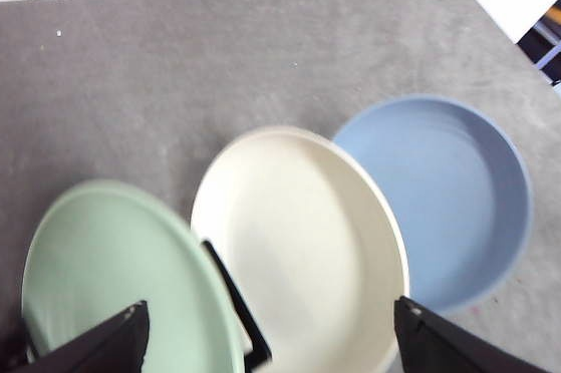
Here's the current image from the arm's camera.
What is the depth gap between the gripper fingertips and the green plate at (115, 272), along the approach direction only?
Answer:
6.0 in.
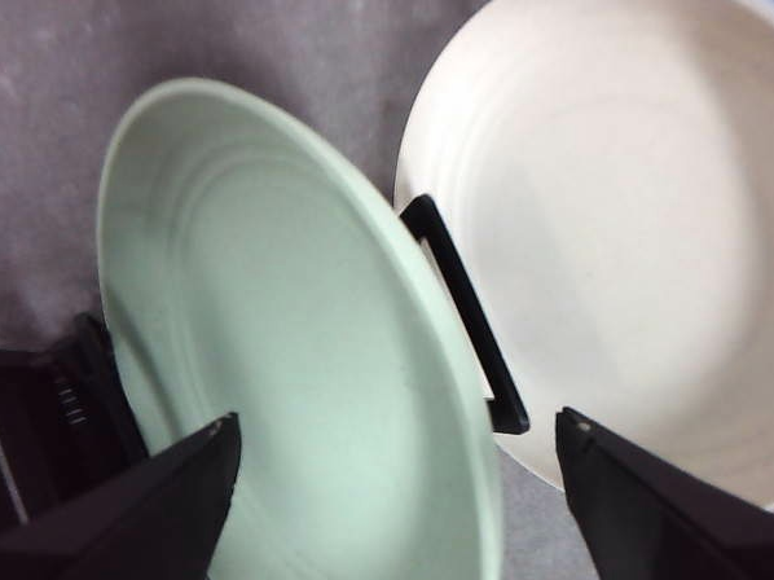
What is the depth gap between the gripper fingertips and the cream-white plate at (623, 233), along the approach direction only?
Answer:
4.1 in.
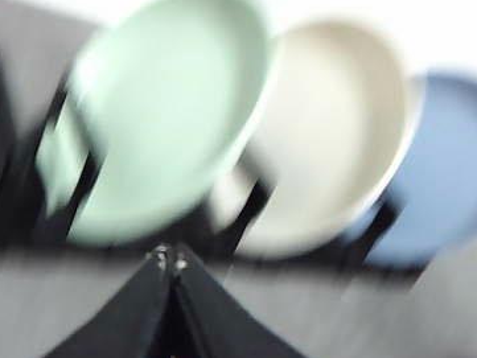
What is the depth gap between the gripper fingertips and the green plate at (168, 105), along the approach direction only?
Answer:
11.7 in.
